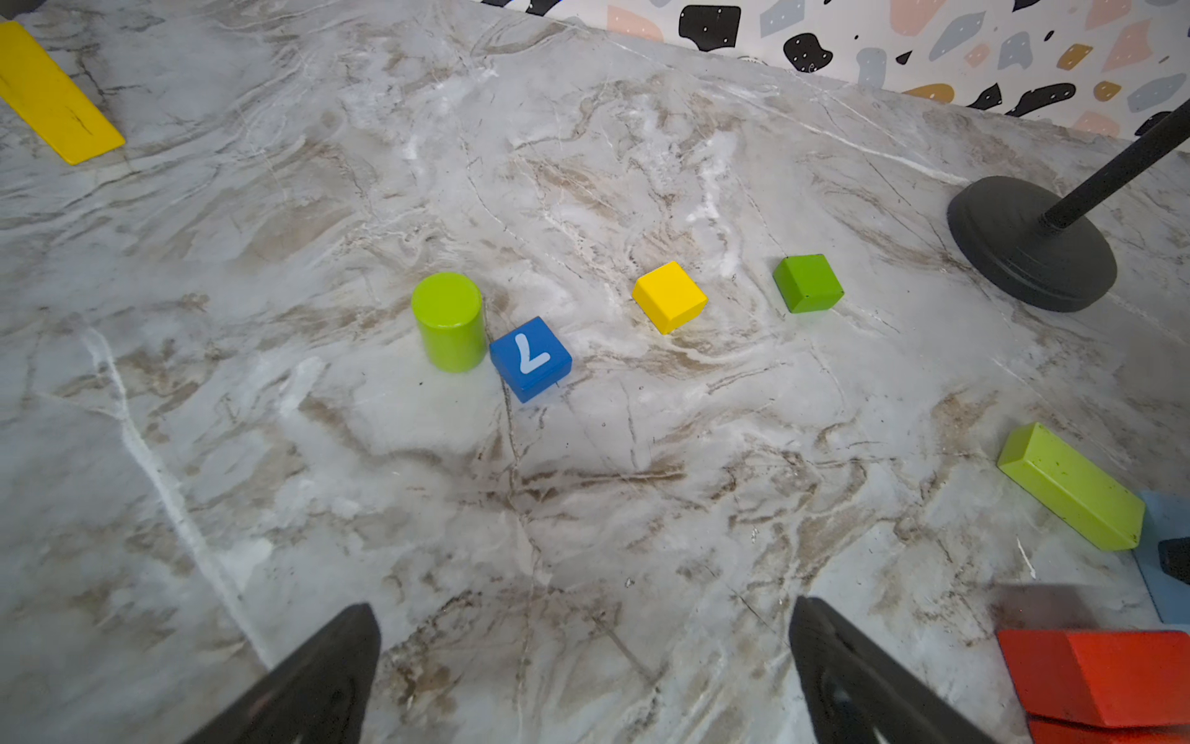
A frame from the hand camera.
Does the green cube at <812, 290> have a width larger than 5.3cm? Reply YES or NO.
NO
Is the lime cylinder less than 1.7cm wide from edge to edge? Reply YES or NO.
NO
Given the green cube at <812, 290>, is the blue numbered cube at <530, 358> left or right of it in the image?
left
